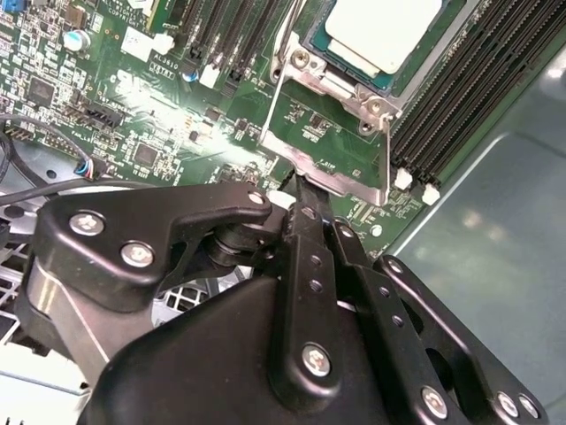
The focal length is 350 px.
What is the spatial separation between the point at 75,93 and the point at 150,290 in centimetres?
15.5

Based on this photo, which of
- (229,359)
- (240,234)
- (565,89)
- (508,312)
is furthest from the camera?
(565,89)

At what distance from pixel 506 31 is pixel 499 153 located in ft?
0.197

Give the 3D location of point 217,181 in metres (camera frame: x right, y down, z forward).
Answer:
(-0.038, -0.018, 0.207)

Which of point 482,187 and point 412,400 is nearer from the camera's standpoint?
point 412,400

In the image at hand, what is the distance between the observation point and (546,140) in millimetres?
164

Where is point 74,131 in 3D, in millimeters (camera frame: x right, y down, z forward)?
(-112, -43, 189)

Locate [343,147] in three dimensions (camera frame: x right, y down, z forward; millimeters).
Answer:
(35, -36, 199)

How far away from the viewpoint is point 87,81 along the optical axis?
0.176 metres

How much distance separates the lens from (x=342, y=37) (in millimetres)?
163

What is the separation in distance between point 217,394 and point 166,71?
163 millimetres

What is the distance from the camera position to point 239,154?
199mm

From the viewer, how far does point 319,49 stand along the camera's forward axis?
0.553 feet

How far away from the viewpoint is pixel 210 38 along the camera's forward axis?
166mm

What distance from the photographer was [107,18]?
0.533 feet

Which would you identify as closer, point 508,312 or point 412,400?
point 412,400

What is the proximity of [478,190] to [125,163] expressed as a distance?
19.7 centimetres

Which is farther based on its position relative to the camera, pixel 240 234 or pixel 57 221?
pixel 240 234

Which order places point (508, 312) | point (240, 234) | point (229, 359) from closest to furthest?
point (229, 359) → point (240, 234) → point (508, 312)

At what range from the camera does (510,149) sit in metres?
0.181

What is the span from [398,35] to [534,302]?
0.425 feet

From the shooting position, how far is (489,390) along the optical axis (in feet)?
0.267

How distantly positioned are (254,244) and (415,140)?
124 mm
